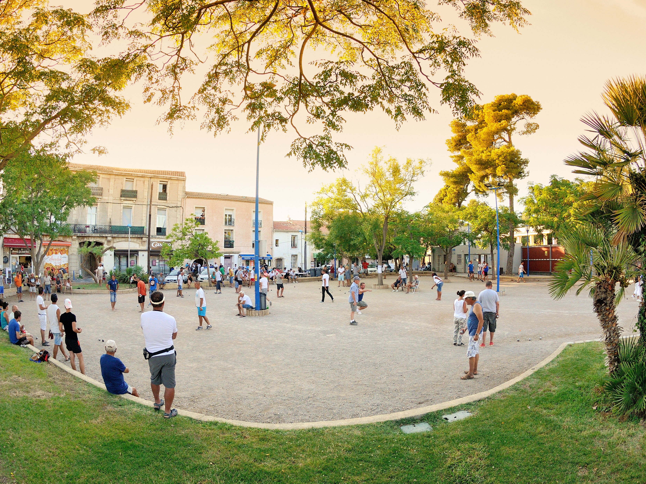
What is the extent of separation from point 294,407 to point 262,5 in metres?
6.20

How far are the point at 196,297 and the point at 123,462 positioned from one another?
8708 millimetres

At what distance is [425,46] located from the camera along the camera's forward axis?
6.09 m

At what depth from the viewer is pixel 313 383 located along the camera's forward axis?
24.8ft

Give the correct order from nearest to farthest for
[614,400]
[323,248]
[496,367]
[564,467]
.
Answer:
[564,467] < [614,400] < [496,367] < [323,248]

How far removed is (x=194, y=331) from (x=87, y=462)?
863 cm

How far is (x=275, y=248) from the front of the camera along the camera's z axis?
56.3 meters

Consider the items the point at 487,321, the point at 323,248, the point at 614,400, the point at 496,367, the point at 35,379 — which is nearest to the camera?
the point at 614,400

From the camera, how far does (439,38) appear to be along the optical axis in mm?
6003

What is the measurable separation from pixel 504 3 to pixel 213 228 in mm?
43521

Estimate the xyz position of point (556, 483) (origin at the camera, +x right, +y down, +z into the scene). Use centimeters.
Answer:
(227, 236, 431)

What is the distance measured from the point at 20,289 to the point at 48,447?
20.8m

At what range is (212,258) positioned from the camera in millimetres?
32754

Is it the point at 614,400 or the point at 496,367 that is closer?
the point at 614,400

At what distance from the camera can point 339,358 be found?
9331 millimetres

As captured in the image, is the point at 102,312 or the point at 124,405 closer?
the point at 124,405

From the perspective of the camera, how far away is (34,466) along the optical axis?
4140 mm

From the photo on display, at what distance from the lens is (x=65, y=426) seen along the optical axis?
194 inches

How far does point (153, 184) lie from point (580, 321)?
39.4 metres

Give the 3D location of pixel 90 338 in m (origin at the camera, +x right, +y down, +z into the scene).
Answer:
(-6.19, 2.57, 11.46)

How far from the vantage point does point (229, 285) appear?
31.2m

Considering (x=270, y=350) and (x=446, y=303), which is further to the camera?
(x=446, y=303)

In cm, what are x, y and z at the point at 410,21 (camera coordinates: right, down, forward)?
(130, -328, 652)
